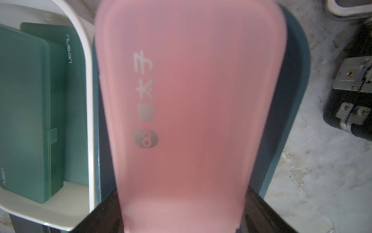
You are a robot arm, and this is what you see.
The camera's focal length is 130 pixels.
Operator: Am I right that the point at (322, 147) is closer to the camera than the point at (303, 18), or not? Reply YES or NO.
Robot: NO.
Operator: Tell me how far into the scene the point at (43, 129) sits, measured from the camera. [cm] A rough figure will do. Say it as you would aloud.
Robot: Fifteen centimetres.
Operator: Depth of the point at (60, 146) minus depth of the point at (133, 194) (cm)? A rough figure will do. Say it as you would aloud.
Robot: Ten centimetres.
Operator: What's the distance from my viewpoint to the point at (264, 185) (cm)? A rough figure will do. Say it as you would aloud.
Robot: Eleven centimetres.
